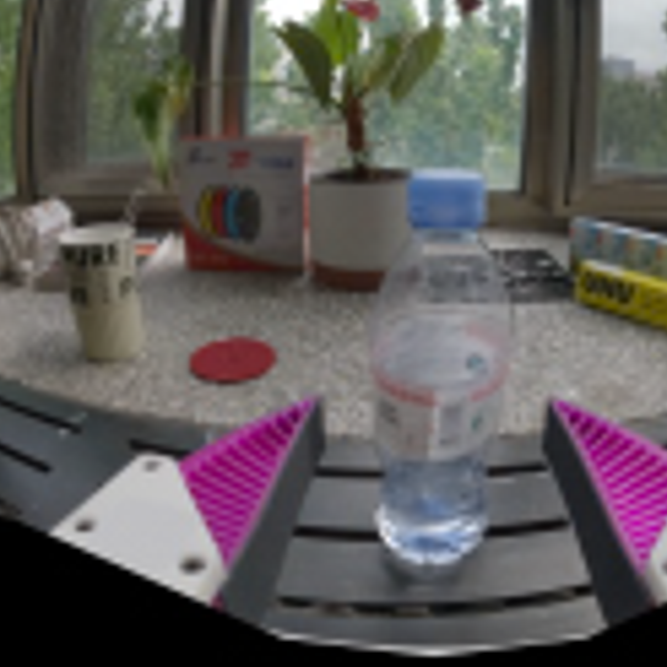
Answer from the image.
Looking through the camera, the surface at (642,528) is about 7.6 centimeters away.
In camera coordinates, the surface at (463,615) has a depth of 21.8 centimeters.
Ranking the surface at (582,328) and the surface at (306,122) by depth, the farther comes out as the surface at (306,122).
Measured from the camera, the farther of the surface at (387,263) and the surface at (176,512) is the surface at (387,263).
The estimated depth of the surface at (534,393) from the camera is 40.1 centimeters.
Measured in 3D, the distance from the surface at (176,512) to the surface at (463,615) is 19.8 centimeters.
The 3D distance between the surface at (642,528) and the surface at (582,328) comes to 49.1 centimeters.
